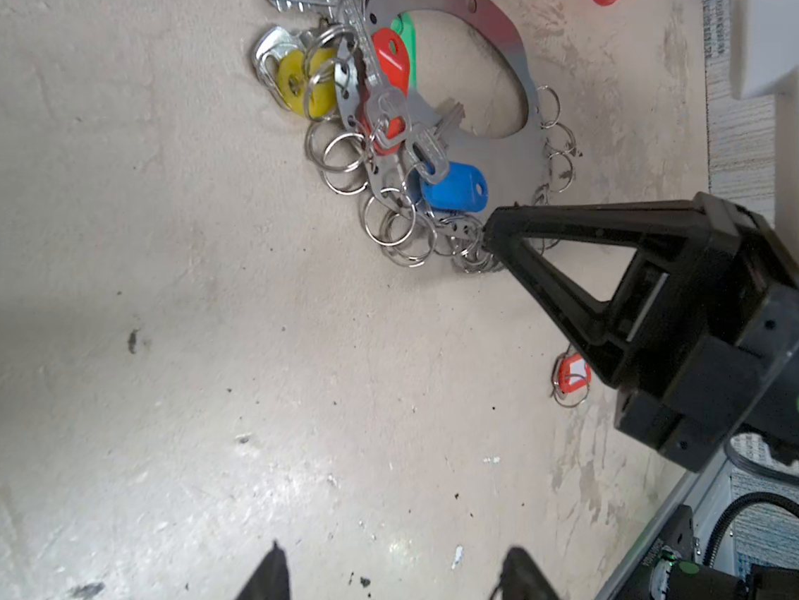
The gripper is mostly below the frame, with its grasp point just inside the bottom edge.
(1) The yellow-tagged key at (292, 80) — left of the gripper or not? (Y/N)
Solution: Y.
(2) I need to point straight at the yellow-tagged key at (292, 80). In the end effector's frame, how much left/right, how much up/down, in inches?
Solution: You'd move 1.4 inches left and 3.0 inches up.
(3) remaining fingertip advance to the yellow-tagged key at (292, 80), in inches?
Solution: 5.0 inches along the approach axis.
